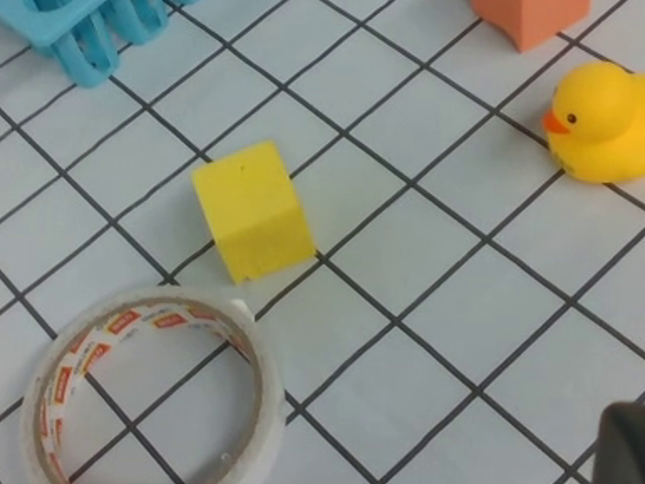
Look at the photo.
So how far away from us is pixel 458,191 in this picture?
About 15.9 inches
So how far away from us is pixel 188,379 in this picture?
About 14.7 inches
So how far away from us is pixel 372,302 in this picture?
About 15.0 inches
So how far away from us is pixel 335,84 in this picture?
About 17.5 inches
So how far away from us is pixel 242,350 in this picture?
About 14.6 inches
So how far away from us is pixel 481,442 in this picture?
About 13.5 inches
